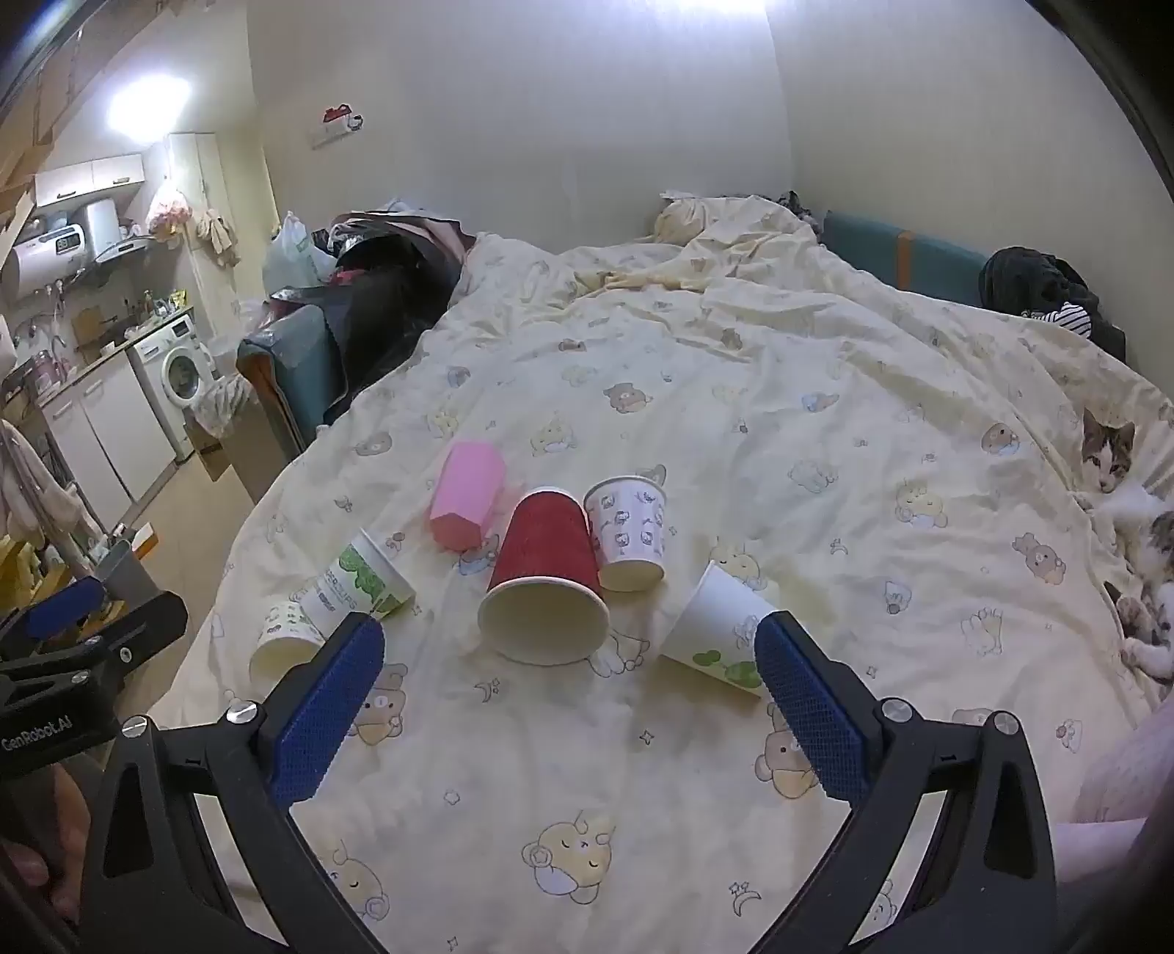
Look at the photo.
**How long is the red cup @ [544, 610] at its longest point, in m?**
approximately 0.124 metres

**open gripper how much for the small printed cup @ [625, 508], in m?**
approximately 0.054 metres

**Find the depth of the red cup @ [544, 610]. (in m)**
approximately 0.279 metres

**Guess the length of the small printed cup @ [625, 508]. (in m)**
approximately 0.089 metres

